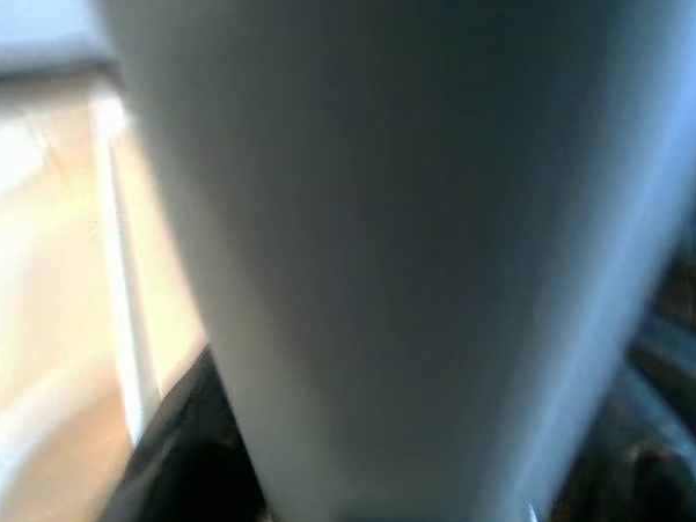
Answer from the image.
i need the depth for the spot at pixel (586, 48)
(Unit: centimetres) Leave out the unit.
4
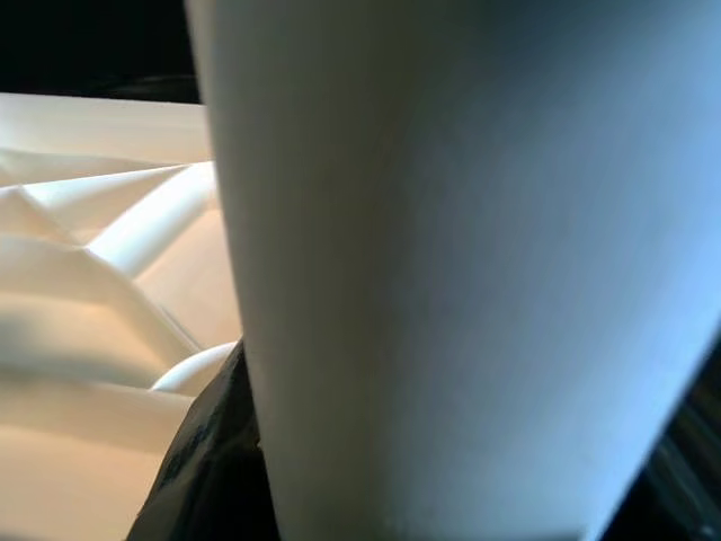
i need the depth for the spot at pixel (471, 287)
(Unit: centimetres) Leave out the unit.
5
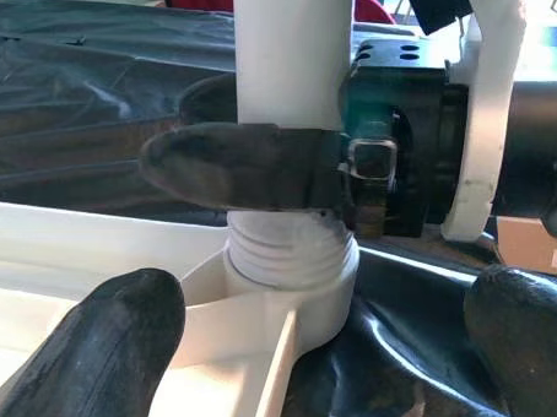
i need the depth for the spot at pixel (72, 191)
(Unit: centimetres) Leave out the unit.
27
